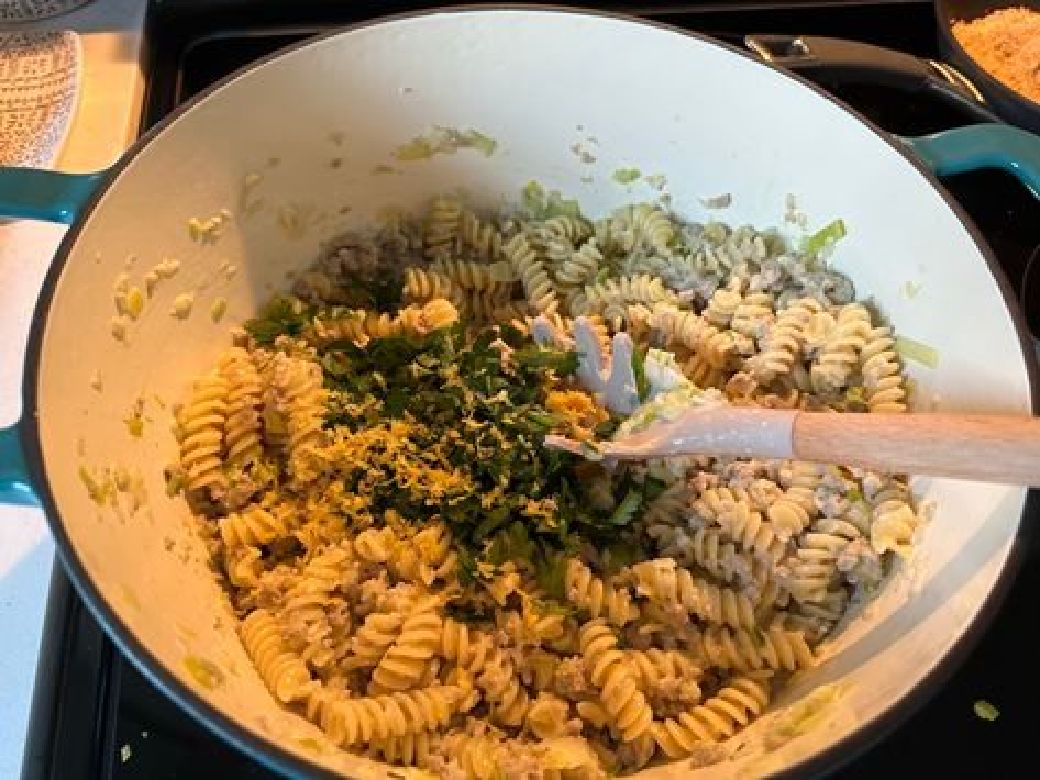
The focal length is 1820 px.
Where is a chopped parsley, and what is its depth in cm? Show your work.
Position in the image: (465, 444)
Edge pixels: (275, 313), (605, 541)
Apparent size = √((605 - 275)² + (541 - 313)²) = 401 px
Physical size ≈ 12.4 cm
Distance = focal length · physical size / apparent size = 1820 · 12.4 / 401 = 56.3 cm
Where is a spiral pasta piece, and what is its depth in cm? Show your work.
Position in the image: (383, 712)
Edge pixels: (308, 717), (462, 702)
Apparent size = √((462 - 308)² + (717 - 702)²) = 155 px
Physical size ≈ 4.4 cm
Distance = focal length · physical size / apparent size = 1820 · 4.4 / 155 = 51.7 cm
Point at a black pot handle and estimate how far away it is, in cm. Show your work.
Position in the image: (869, 69)
Edge pixels: (744, 40), (999, 119)
Apparent size = √((999 - 744)² + (119 - 40)²) = 267 px
Physical size ≈ 9.3 cm
Distance = focal length · physical size / apparent size = 1820 · 9.3 / 267 = 63.4 cm
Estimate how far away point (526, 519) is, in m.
0.553
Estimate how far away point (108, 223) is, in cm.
54.9
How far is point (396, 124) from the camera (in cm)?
63.0
